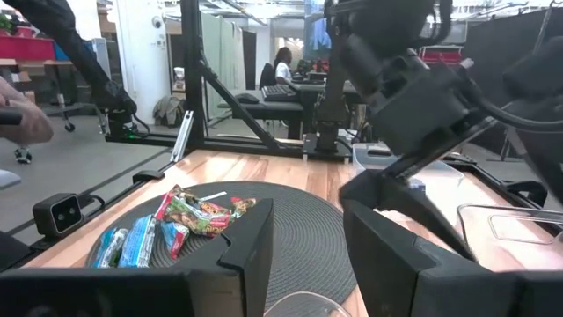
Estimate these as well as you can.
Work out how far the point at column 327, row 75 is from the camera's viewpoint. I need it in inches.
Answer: That's 24.9 in.
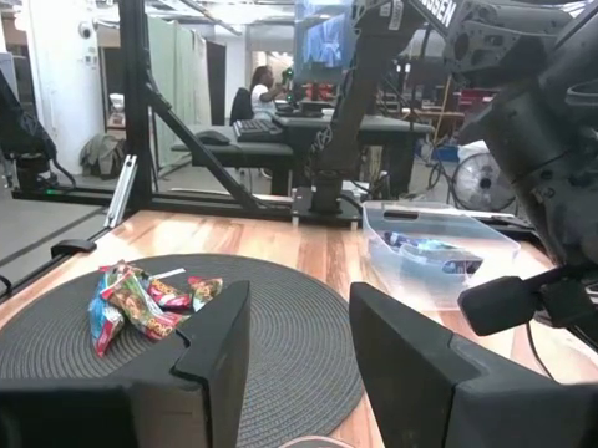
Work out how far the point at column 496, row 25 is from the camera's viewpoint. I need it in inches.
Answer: That's 11.7 in.
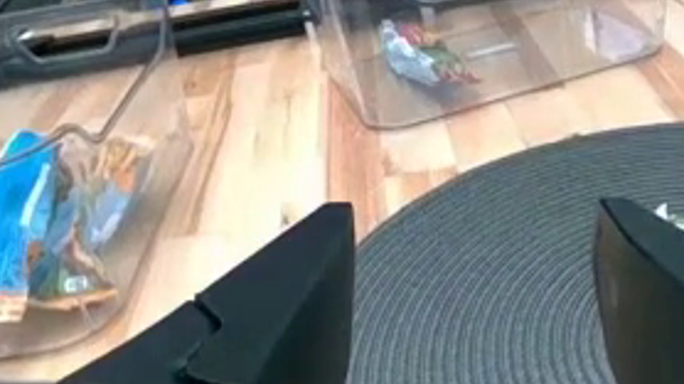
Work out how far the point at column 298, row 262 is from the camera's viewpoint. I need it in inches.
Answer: That's 3.4 in.
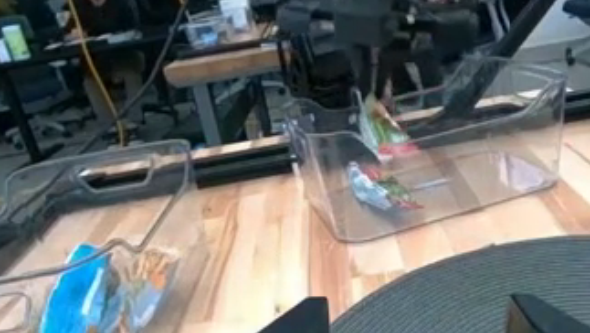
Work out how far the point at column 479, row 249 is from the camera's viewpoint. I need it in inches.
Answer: That's 18.2 in.
